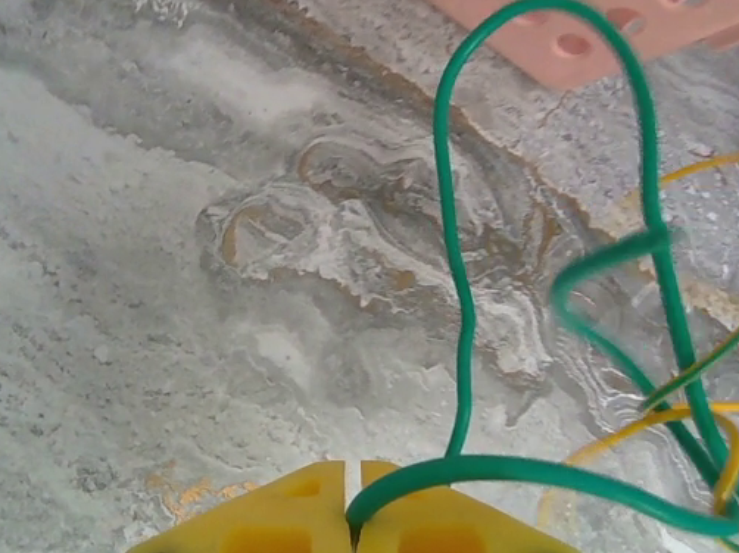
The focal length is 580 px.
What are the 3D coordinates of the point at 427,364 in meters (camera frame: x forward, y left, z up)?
(0.152, -0.015, -0.023)

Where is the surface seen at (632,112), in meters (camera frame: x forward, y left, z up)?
(0.186, -0.083, 0.052)

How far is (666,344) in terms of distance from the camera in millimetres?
188

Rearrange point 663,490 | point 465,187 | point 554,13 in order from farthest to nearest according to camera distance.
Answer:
point 663,490
point 465,187
point 554,13

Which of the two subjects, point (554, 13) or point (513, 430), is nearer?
point (554, 13)

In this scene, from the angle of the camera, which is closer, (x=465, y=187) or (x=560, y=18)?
(x=560, y=18)

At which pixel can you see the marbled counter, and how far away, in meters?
[43, 250], 0.115 meters

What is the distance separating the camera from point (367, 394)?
5.68 inches

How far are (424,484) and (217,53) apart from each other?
106mm

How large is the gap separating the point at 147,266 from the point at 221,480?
5.1 cm

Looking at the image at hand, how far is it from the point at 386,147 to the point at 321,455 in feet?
0.26

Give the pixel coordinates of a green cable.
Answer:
(458,266)

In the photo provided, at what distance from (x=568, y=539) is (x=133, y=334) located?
0.14 meters

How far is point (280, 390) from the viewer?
0.14m

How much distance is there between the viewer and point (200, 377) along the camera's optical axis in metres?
0.13

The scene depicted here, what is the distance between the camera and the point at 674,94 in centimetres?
19.4

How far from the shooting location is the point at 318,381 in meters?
0.14

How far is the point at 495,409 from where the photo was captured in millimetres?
160

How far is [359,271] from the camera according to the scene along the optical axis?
14.5cm

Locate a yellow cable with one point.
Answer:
(649, 421)
